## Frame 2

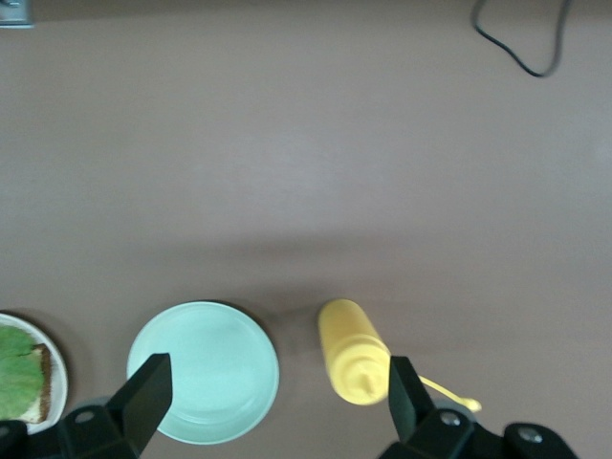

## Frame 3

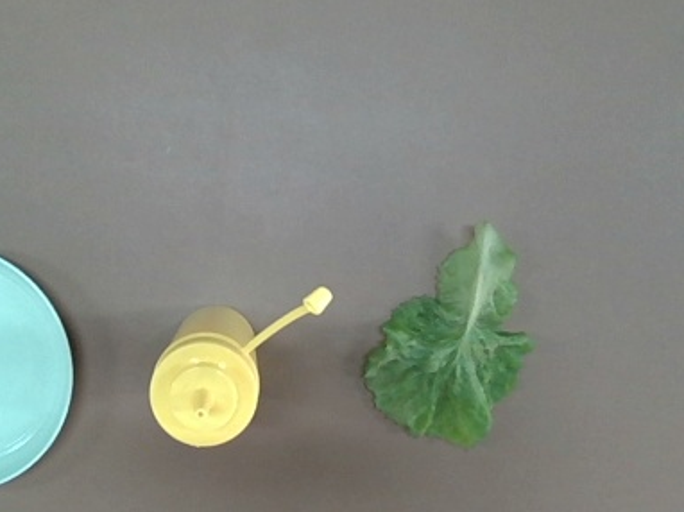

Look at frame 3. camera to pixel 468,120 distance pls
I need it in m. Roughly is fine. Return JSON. {"estimate_m": 0.55}
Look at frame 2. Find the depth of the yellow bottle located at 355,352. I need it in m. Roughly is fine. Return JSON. {"estimate_m": 0.35}
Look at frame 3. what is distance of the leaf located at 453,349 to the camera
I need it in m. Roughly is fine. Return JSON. {"estimate_m": 0.54}
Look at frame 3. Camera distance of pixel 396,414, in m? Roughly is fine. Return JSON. {"estimate_m": 0.55}
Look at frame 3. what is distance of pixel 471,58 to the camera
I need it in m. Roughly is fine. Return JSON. {"estimate_m": 0.55}
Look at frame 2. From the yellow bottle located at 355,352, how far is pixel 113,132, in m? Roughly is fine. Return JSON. {"estimate_m": 0.41}
